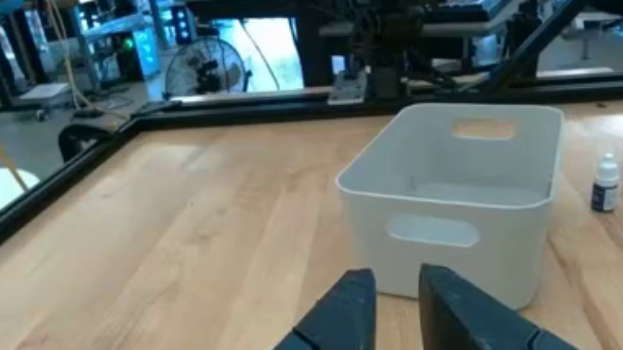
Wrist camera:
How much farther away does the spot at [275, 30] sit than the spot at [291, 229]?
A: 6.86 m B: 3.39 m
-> B
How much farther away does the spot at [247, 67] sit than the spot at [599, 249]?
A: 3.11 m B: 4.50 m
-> A
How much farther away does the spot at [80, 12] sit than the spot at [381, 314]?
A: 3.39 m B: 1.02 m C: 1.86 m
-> A
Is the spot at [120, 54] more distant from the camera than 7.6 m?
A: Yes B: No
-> B
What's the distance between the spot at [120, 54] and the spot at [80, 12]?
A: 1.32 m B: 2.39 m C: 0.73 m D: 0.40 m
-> D
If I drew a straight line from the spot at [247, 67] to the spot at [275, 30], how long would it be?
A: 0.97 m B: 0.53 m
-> B
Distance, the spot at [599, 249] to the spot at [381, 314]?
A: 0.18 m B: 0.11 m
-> A
